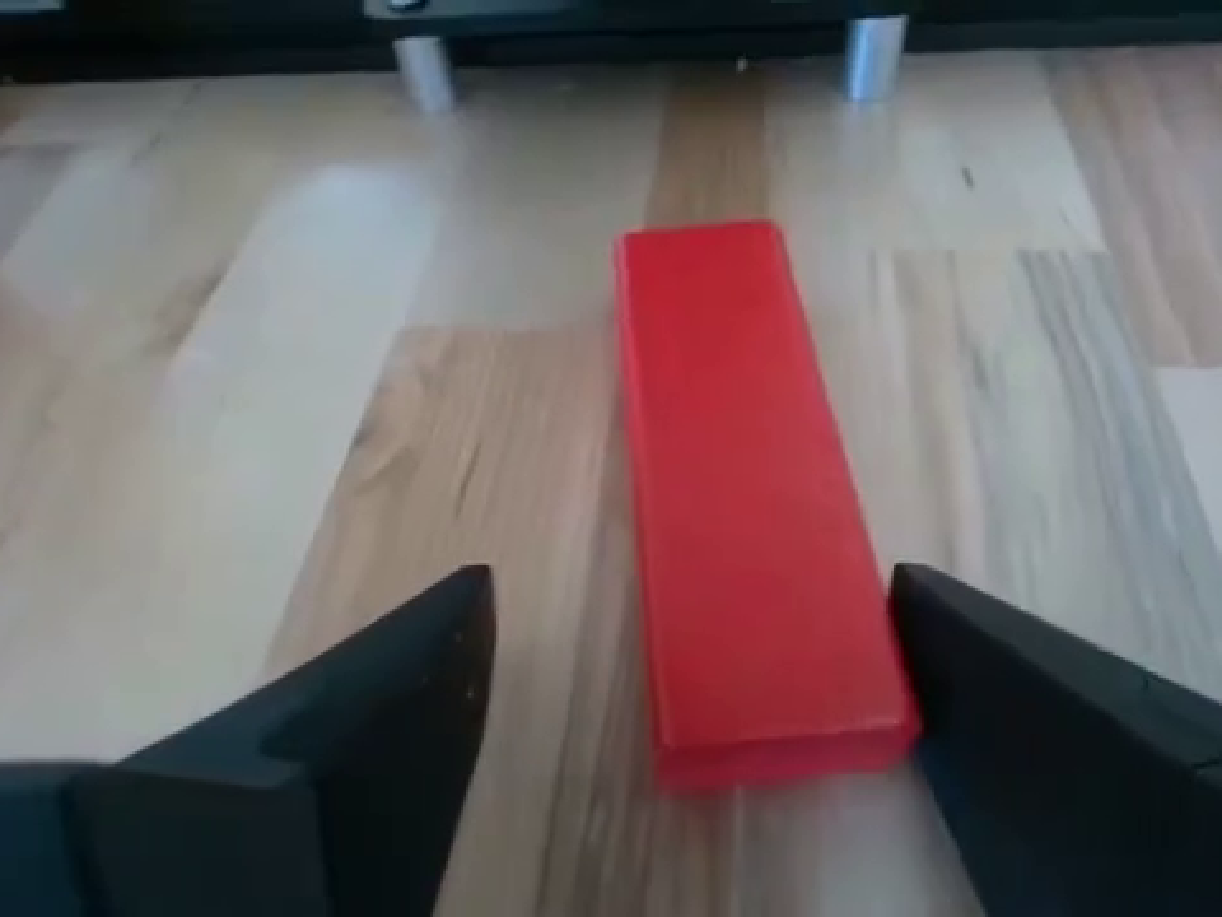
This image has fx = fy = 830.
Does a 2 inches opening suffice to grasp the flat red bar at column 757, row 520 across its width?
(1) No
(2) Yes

(2)

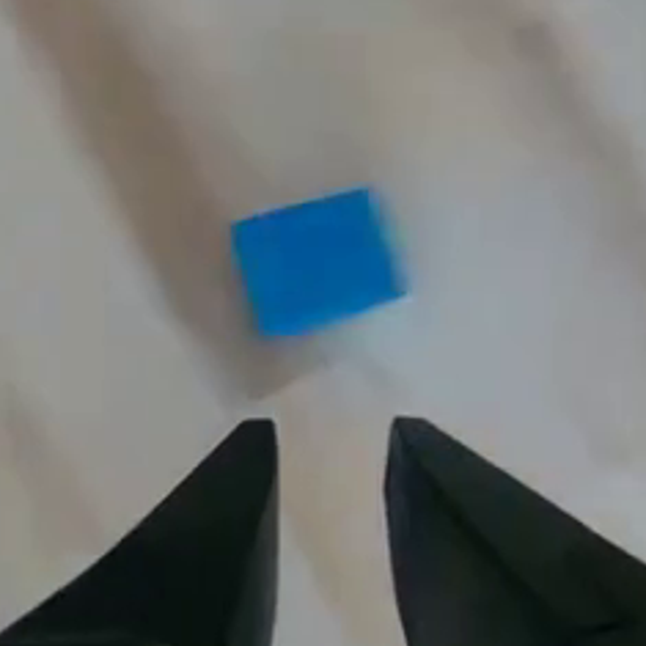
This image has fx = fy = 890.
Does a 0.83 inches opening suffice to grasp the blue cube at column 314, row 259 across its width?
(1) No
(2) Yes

(1)

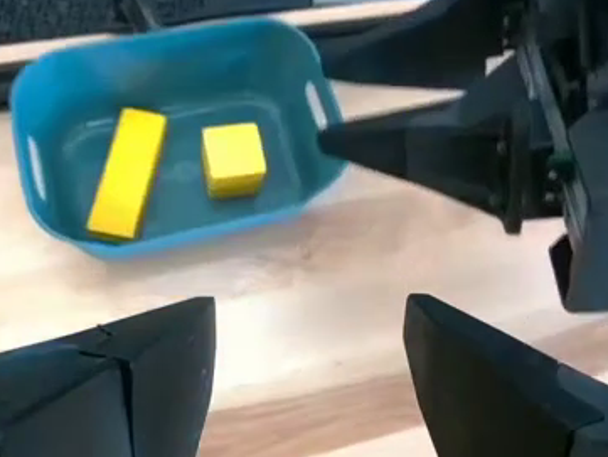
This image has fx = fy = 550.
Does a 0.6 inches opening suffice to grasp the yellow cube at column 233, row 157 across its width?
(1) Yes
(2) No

(2)

